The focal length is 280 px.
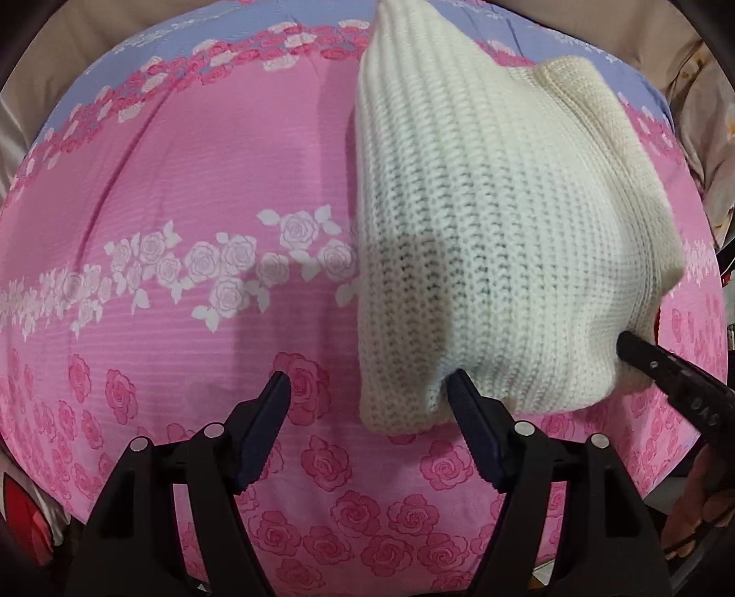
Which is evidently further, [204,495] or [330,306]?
[330,306]

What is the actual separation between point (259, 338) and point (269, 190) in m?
0.09

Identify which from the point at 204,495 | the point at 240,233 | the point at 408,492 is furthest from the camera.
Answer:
the point at 240,233

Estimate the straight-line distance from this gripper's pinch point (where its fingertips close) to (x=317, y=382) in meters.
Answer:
0.03

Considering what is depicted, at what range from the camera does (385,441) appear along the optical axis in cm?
14.0

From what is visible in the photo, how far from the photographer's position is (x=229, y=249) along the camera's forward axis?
156 mm

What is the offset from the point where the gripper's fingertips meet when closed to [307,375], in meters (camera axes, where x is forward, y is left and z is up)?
(0.014, 0.031, -0.005)

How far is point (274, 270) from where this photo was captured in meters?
0.15

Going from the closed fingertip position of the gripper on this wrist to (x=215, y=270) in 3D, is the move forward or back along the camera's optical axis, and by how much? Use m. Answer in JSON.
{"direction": "forward", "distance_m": 0.023}

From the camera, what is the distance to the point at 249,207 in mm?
163

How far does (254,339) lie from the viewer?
0.15 meters

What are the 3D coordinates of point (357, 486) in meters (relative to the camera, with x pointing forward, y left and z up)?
(0.134, 0.005, -0.103)

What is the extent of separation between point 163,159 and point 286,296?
0.552ft

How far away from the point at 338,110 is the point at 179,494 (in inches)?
11.70

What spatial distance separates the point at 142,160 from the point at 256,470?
10.09 inches

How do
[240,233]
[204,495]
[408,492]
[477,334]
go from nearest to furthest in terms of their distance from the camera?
[204,495]
[477,334]
[408,492]
[240,233]

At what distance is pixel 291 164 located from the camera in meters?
0.17

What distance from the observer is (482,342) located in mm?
105

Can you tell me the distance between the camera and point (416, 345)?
11.3 centimetres

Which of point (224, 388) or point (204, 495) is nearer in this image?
point (204, 495)

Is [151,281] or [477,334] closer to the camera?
[477,334]

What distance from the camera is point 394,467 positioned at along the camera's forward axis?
0.14m

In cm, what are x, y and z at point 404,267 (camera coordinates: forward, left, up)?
(11.2, -1.5, 1.3)

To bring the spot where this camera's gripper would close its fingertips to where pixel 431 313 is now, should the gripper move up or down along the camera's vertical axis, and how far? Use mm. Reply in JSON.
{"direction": "up", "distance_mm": 30}

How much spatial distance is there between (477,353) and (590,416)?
0.474 ft

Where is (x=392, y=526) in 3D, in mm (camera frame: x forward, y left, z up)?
(129, -16, -134)

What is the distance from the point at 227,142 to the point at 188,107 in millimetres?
87
